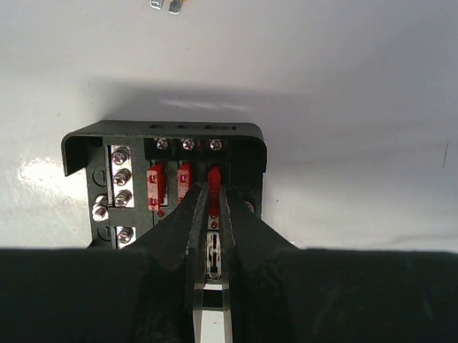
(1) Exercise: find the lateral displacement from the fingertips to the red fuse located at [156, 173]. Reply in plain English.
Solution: Lining my fingers up with the red fuse located at [156, 173] takes a sideways move of 23 millimeters to the left.
